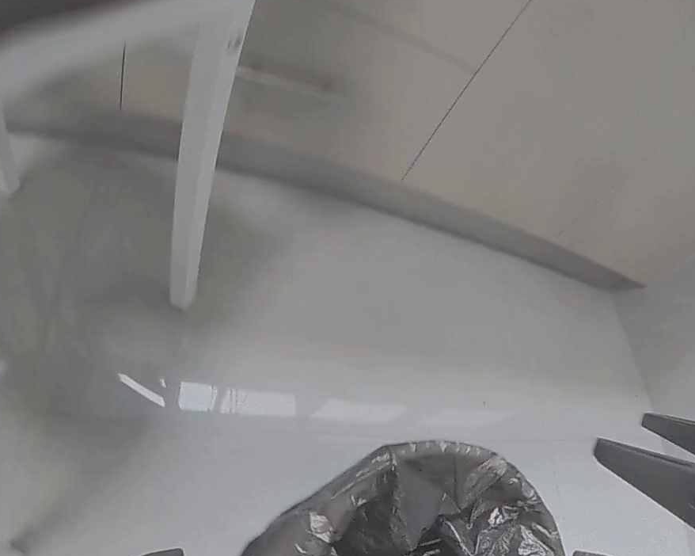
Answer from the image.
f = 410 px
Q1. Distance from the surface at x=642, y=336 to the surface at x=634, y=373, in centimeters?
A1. 11.1 centimeters

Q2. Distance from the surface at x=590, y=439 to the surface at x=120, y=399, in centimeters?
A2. 83.6 centimeters

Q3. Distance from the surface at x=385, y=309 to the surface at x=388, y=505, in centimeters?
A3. 44.4 centimeters

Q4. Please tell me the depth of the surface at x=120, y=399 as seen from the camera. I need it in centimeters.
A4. 43.1 centimeters

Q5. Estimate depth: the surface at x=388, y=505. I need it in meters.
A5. 0.246 meters

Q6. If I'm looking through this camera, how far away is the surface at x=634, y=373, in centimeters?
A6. 91.9 centimeters

